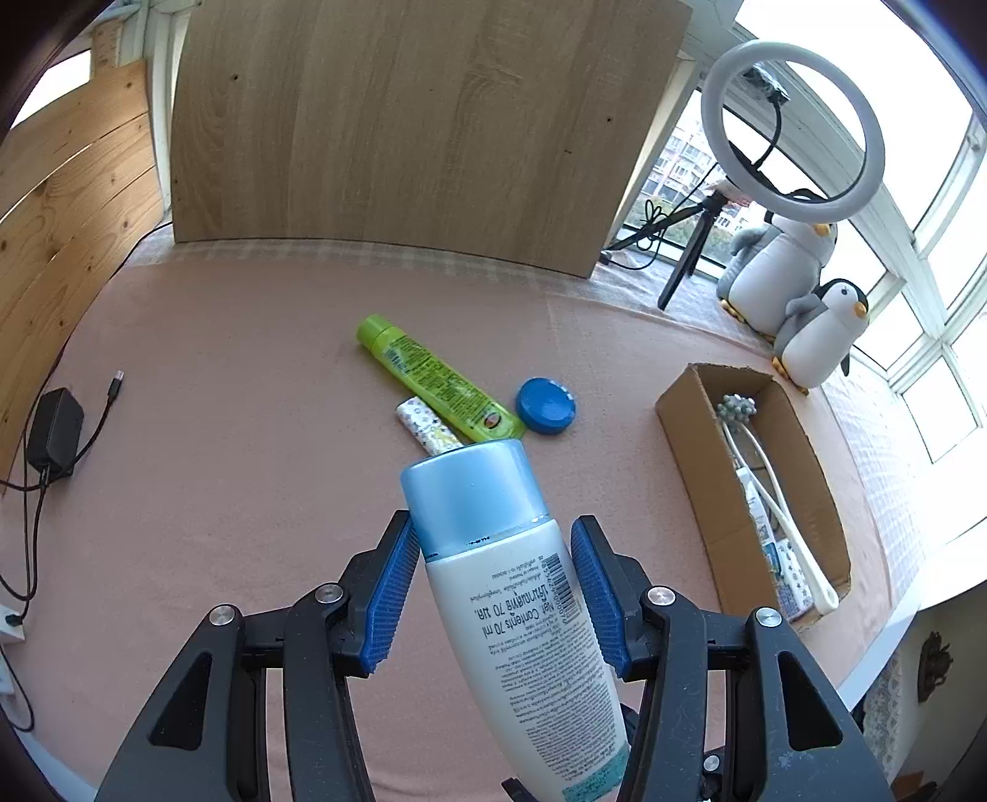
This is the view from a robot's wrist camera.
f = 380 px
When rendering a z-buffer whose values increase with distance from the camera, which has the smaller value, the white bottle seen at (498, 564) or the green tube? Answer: The white bottle.
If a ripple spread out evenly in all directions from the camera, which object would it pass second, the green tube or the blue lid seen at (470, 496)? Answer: The green tube.
